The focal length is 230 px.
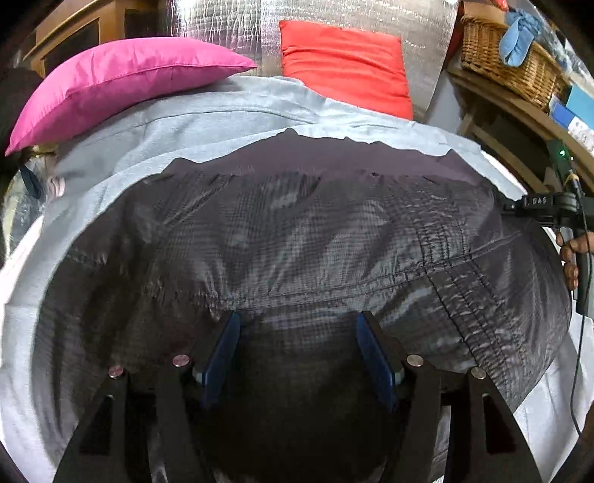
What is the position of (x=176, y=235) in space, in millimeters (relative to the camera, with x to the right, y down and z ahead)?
(-75, -5, 133)

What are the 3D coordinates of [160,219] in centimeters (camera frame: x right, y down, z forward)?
(-9.3, -1.6, 13.8)

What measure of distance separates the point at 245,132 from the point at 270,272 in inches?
10.26

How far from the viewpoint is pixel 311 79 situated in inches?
17.97

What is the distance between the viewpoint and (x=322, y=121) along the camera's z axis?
1.227 feet

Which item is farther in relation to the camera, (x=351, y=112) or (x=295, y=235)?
(x=351, y=112)

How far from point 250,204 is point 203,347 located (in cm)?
9.8

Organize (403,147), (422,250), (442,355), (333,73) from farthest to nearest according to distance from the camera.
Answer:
(333,73), (403,147), (422,250), (442,355)

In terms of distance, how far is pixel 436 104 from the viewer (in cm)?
68.7

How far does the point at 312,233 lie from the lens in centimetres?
13.3

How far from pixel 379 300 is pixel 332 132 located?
311mm

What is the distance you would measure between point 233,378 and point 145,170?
26.4 centimetres

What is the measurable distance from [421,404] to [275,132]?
1.106 ft

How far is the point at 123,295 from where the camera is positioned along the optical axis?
0.335 ft

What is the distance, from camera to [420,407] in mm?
45

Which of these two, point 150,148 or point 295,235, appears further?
point 150,148

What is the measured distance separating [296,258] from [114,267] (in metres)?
0.111

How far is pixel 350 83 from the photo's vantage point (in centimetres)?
47.6

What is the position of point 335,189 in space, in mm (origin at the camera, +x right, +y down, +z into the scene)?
(27, -37, 158)

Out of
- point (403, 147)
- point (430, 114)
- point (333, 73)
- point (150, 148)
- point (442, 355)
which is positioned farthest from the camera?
point (430, 114)

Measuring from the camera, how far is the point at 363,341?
0.310 feet

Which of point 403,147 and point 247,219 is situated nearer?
point 247,219

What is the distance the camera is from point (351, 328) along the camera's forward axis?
108 millimetres
